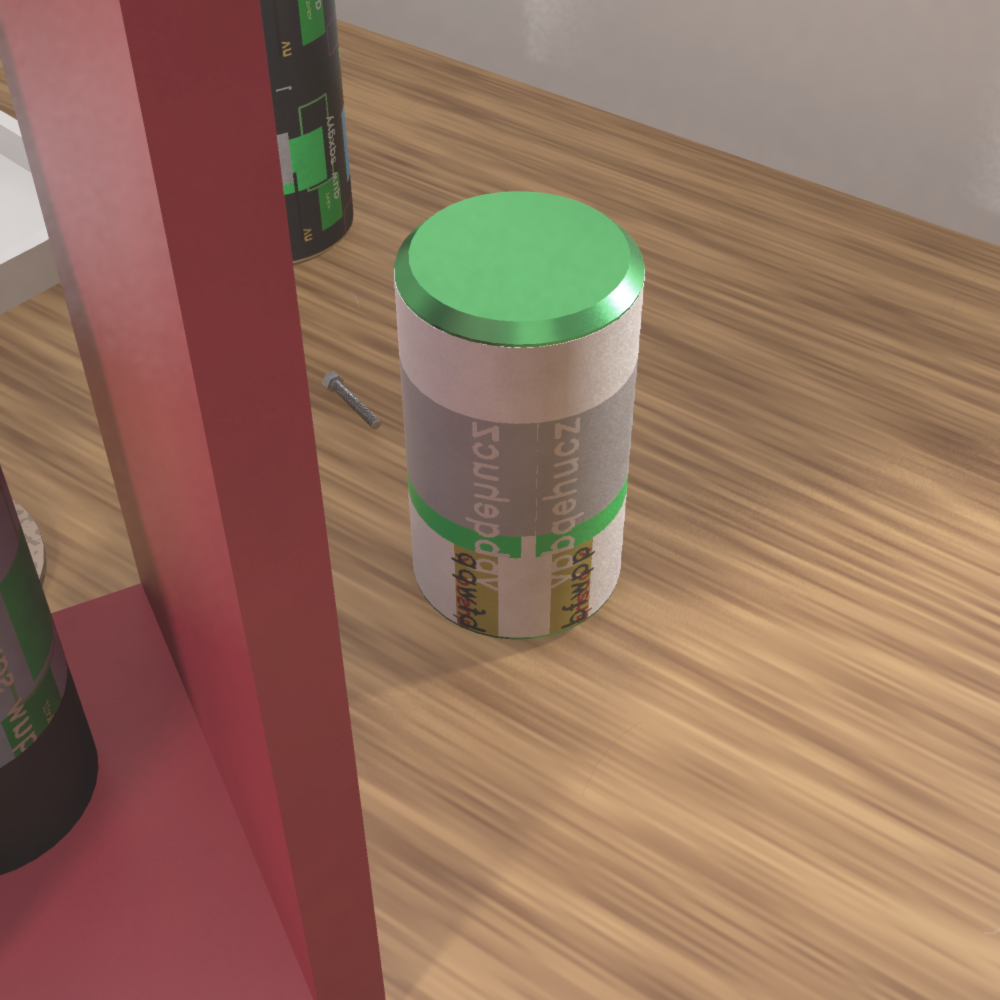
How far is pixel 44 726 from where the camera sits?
13.79 inches

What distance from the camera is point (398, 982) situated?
1.194 ft

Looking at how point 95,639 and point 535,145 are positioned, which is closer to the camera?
point 95,639

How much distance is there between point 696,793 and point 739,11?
0.40 meters

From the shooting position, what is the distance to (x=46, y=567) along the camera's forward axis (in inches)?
18.29

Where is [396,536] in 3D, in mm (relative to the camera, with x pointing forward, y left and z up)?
(474, 34, -12)

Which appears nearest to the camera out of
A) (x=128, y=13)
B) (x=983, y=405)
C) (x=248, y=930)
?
(x=128, y=13)

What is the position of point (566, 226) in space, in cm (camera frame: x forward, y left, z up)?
(38.6, -1.8, 7.3)

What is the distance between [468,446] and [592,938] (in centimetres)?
13.2

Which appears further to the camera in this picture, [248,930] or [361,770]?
[361,770]

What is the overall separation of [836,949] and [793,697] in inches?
3.16

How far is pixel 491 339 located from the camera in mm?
358

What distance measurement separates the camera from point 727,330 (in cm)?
55.0

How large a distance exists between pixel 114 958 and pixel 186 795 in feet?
0.16

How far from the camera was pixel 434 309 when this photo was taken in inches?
14.31

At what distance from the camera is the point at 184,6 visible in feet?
0.55

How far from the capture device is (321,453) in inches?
19.77
